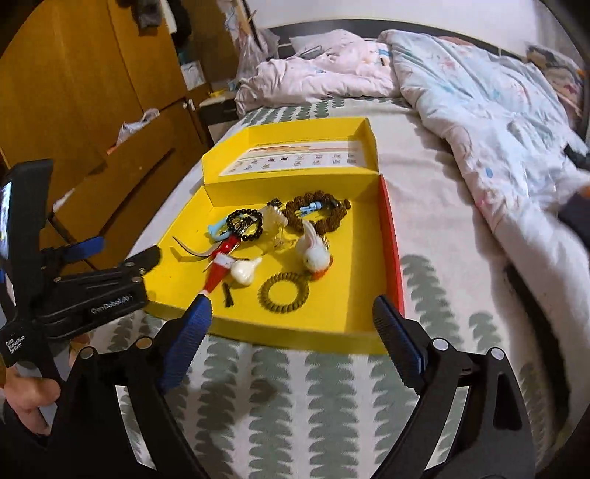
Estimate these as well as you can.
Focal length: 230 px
Q: Range to the bed sheet near x=313, y=405?
A: 17.8 centimetres
Q: Range to the open yellow box near x=332, y=306?
A: 23.9 centimetres
Q: Range to pixel x=254, y=341?
A: 22.4 centimetres
Q: Range to the white bunny pompom near x=314, y=251?
A: 24.3 centimetres
Q: Range to the white garlic-shaped hair clip near x=244, y=273?
A: 26.4 centimetres
Q: Range to pixel x=246, y=335?
A: 21.6 centimetres
Q: Range to pixel x=275, y=184?
A: 38.1 centimetres
Q: Tell me whether pixel x=366, y=356 is closer to the camera than pixel x=170, y=189. Answer yes or no.
A: Yes
